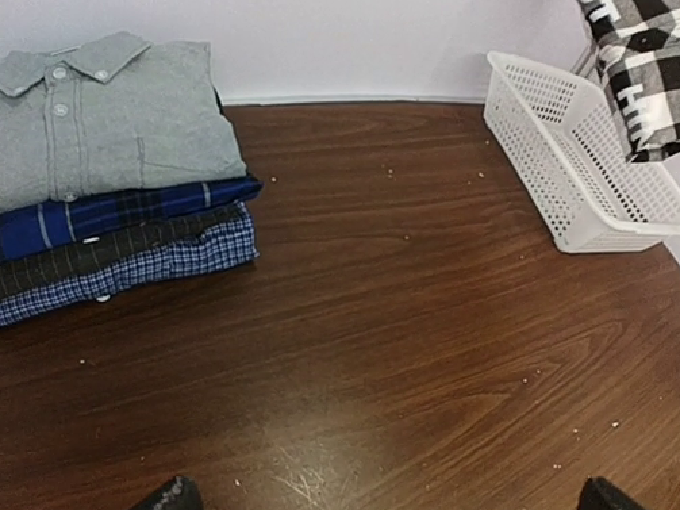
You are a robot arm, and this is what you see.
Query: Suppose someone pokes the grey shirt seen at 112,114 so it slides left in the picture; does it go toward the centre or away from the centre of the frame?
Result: away from the centre
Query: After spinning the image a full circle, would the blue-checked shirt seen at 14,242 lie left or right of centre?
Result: left
